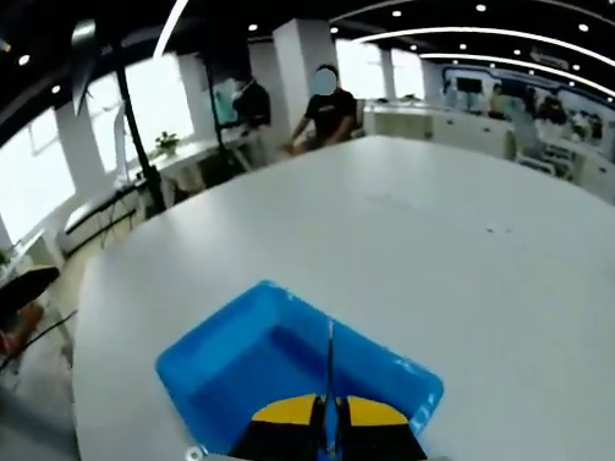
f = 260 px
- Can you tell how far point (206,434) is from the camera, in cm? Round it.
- 11 cm
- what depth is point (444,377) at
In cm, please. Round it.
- 16 cm
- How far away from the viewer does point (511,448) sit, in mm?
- 86 mm
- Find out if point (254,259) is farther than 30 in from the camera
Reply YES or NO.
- NO
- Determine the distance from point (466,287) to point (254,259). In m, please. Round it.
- 0.27 m
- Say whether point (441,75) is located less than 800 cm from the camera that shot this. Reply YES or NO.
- YES
